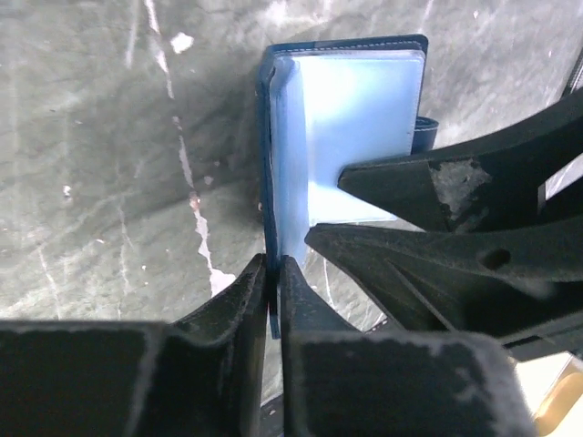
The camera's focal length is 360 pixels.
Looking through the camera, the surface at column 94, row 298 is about 16.3 cm away.
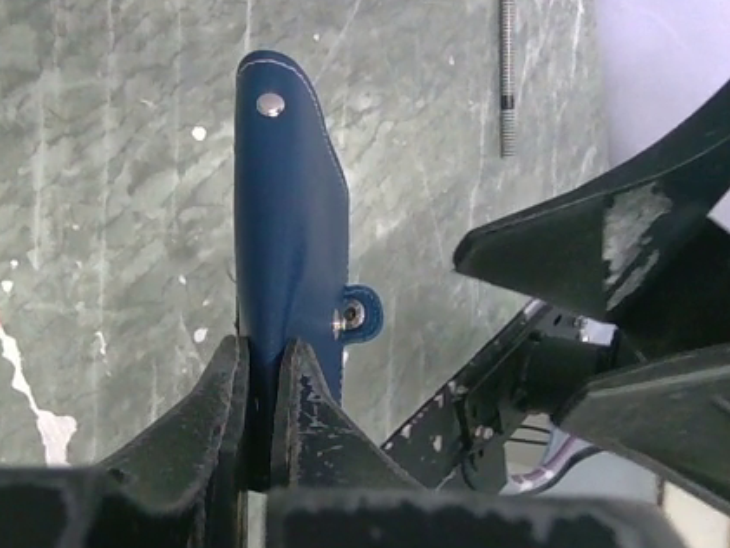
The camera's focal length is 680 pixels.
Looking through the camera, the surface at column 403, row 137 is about 43.3 cm away.
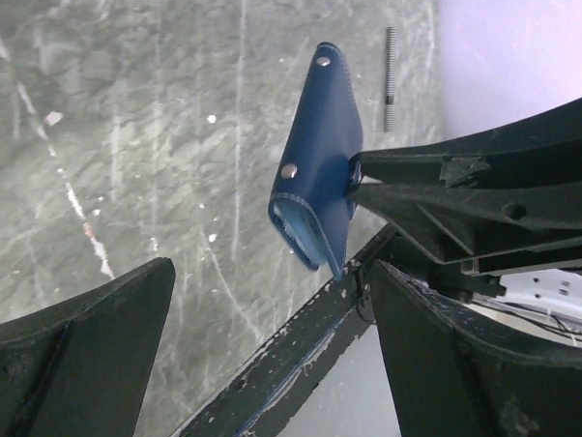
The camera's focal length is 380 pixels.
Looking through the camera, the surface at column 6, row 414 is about 6.3 cm away.
